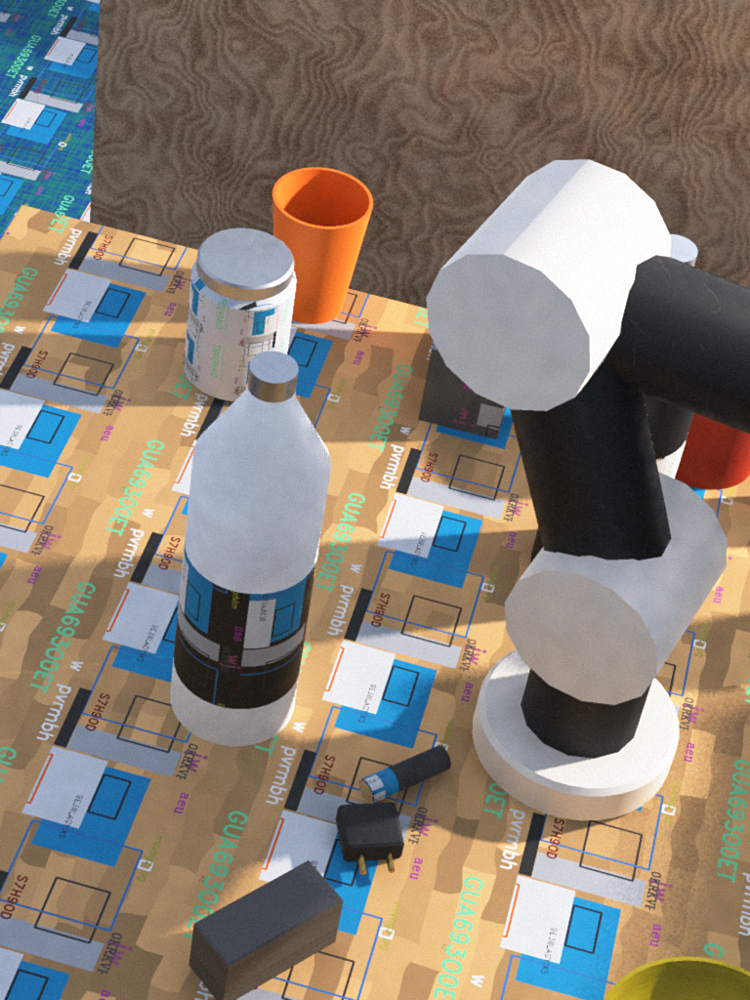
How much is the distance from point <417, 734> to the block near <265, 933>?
24 centimetres

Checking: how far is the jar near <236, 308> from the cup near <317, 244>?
12 centimetres

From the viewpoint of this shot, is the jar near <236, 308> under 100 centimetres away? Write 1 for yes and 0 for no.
0

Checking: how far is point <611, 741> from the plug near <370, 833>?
18 centimetres

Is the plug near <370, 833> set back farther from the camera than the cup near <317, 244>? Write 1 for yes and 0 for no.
0

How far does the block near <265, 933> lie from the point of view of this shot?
137 centimetres

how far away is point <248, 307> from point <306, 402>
12 centimetres

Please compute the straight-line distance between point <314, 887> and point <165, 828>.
13 centimetres

